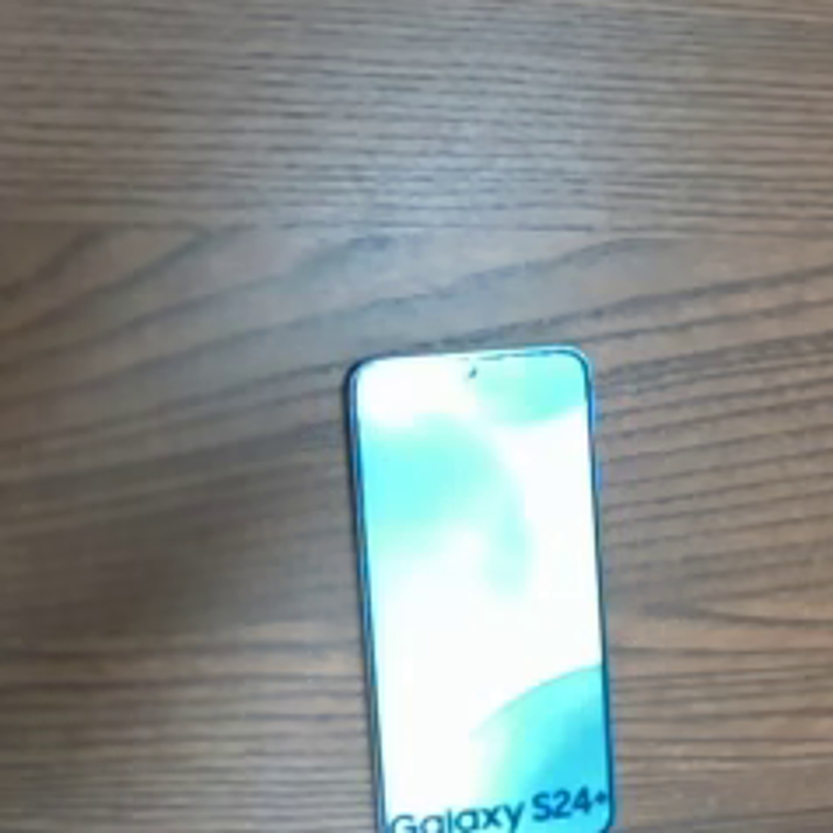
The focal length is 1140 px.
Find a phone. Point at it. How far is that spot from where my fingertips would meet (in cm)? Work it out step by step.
Where the fingertips would meet: pixel (460, 768), depth: about 9.5 cm
Phone: pixel (474, 421), depth: about 34.7 cm
Forward = object depth - fingertip depth = 34.7 - 9.5 = 25.2 cm
Right of the fingertips: about 0.2 cm
Down from the fingertips: about -1.7 cm
Straight-line distance = sqrt(forward^2 + right^2 + down^2) = sqrt(25.2^2 + 0.2^2 + (-1.7)^2) = 25.3 cm
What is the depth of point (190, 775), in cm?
34.2
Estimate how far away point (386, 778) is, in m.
0.35
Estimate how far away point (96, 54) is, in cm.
32.9
